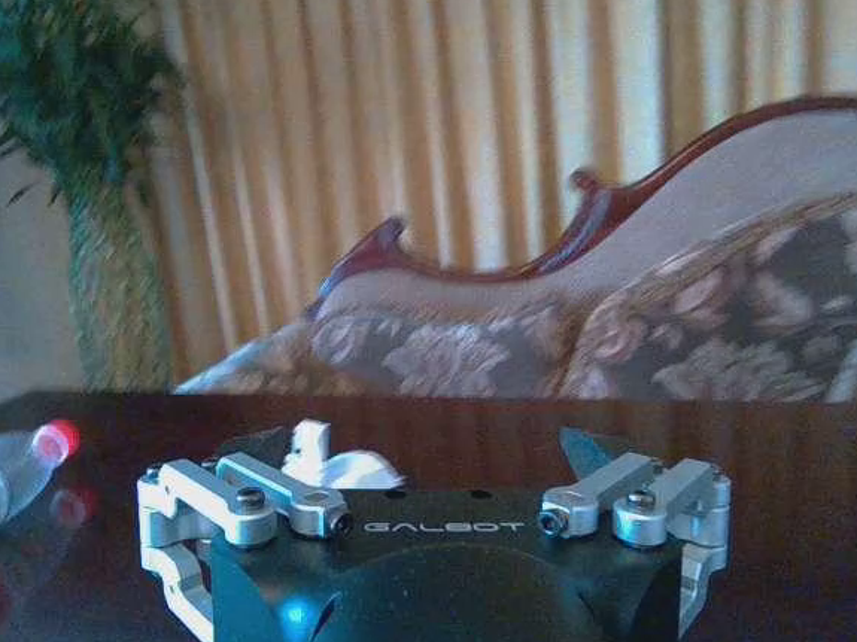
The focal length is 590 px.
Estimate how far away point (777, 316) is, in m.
1.214
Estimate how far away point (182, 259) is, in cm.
269.8
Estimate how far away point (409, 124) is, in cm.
221.8
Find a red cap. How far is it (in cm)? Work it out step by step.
Pixel: (55, 441)
Edge pixels: (39, 454), (75, 426)
Apparent size = √((75 − 39)² + (454 − 426)²) = 46 px
True size ≈ 3.7 cm
Depth = focal length × true size / apparent size = 590 × 3.7 / 46 = 47.5 cm
